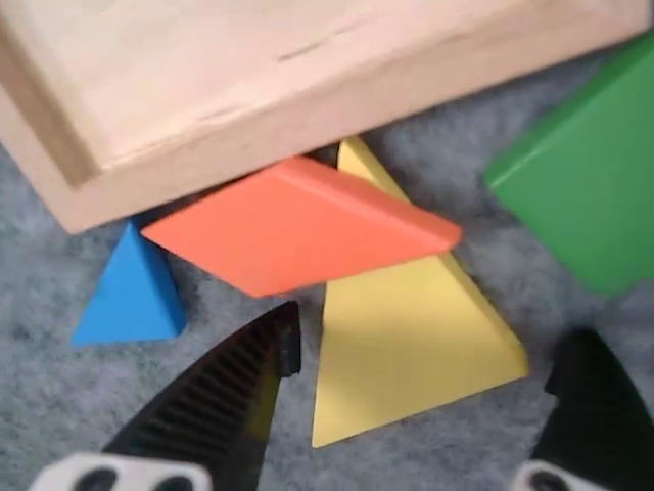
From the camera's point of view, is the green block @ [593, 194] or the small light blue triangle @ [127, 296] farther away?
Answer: That would be the small light blue triangle.
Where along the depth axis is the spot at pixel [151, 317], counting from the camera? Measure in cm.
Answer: Depth: 12.2cm.
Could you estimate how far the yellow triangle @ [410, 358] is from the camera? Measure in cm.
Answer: 11.6cm, roughly.
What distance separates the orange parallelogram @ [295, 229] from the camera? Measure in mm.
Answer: 99mm from the camera.
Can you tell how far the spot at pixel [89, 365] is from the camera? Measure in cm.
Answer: Roughly 15.1cm.
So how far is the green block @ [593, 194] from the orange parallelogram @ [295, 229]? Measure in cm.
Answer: Estimated: 5.8cm.
